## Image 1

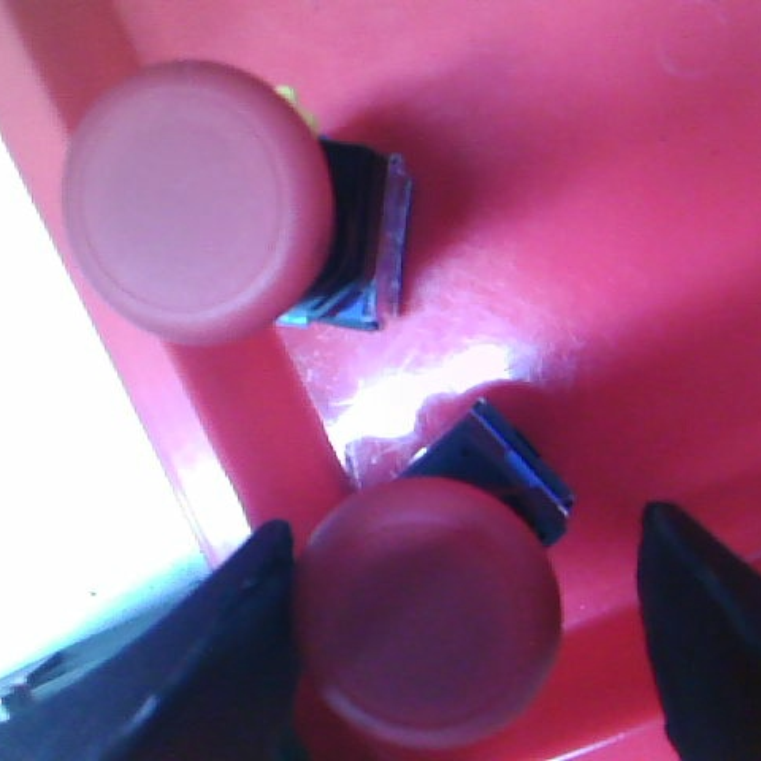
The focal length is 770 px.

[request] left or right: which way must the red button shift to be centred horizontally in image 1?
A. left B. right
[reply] B.
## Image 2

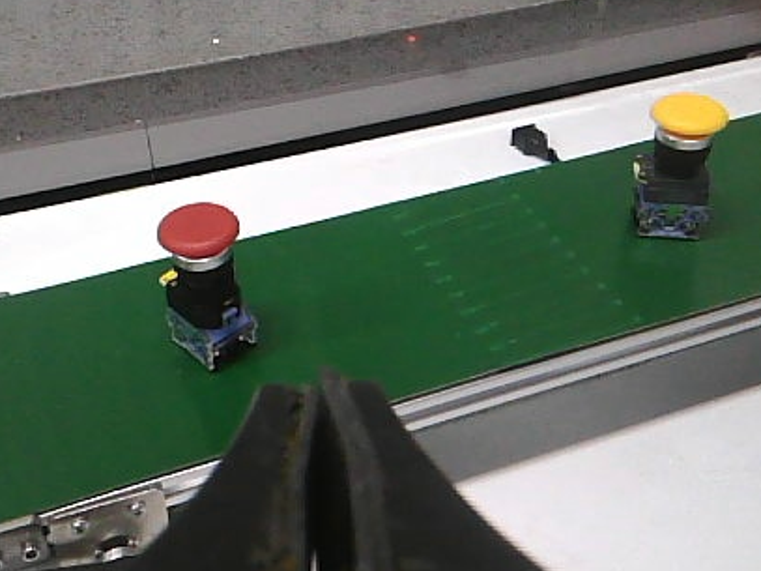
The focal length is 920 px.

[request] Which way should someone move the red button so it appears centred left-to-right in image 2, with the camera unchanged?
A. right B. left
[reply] A.
